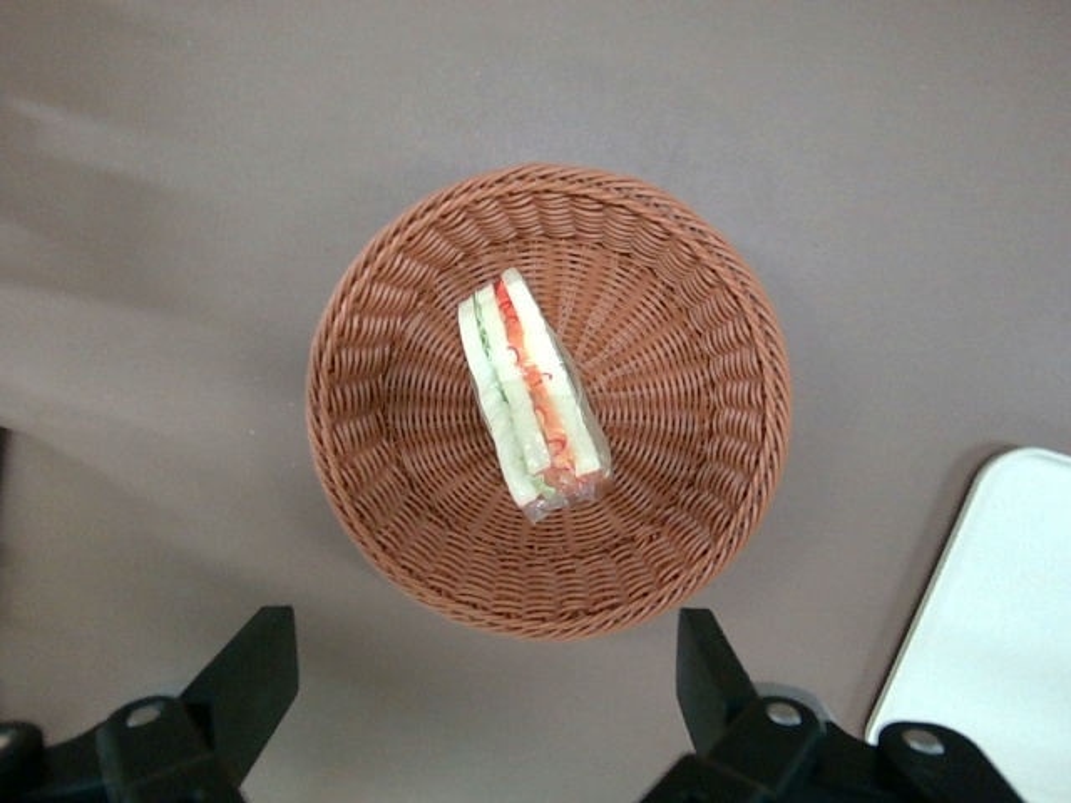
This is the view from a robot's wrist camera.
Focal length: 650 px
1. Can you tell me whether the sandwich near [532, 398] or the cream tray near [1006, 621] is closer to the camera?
The sandwich
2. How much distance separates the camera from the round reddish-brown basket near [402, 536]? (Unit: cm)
Approx. 42.6 cm
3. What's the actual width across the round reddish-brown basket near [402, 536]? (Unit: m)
Approx. 0.289 m
